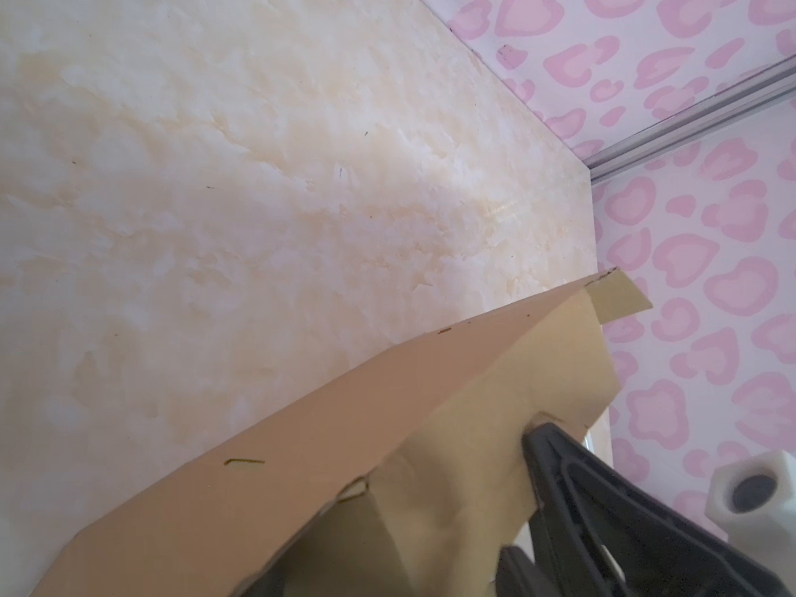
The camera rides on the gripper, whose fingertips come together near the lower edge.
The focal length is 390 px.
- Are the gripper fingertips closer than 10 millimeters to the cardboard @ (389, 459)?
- no
